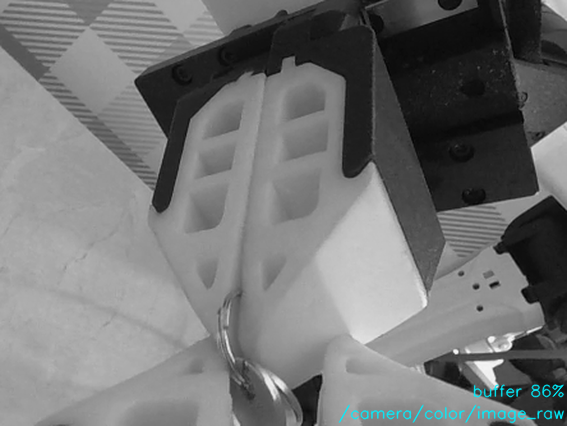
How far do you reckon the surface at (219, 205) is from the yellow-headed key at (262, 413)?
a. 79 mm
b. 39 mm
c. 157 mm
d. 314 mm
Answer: b
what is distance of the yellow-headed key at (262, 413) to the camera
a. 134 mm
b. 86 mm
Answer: b
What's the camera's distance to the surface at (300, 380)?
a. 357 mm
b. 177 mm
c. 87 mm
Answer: c
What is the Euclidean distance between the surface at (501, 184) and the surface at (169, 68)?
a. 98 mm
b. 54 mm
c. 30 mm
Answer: a
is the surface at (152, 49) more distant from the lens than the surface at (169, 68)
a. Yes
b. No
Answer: a
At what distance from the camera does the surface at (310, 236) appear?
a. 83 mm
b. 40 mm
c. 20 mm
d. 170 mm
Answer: a
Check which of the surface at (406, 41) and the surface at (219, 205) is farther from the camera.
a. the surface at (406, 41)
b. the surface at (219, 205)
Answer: a
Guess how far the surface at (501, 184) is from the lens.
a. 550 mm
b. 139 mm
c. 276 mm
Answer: b
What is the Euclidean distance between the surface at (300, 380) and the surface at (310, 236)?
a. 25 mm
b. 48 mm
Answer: a
